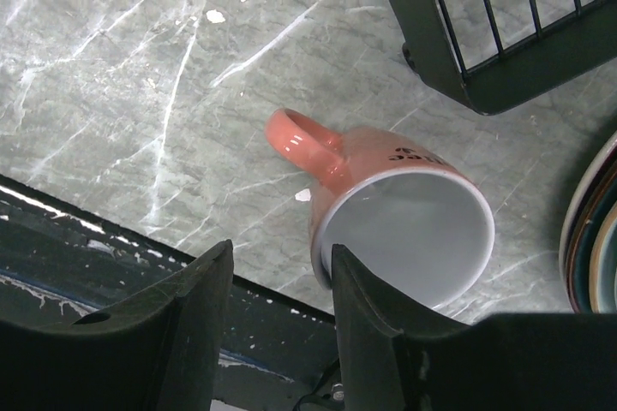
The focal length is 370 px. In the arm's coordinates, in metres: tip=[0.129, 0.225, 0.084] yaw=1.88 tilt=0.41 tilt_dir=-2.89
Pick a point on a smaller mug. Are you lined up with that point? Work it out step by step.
Smaller mug: pixel (430, 233)
Going straight down, the gripper lands at: (282, 176)
Offset right in the picture ≈ 0.067 m
Offset up in the picture ≈ -0.003 m
Picture right, in the arm's axes = (cos(yaw), sin(yaw)) = (cos(1.88), sin(1.88)) = (-0.304, 0.953)
Picture up, in the arm's axes = (-sin(yaw), cos(yaw)) = (-0.953, -0.304)
Move = offset right × picture right + offset up × picture up = 0.067 × (-0.304, 0.953) + (-0.003) × (-0.953, -0.304) = (-0.018, 0.065) m
Goal = tip + move = (0.129, 0.225) + (-0.018, 0.065) = (0.111, 0.290) m
Length of the move = √((-0.018)² + 0.065²) = 0.067 m
Lined up (within 0.02 m)? 0.067 ≥ 0.02, so no
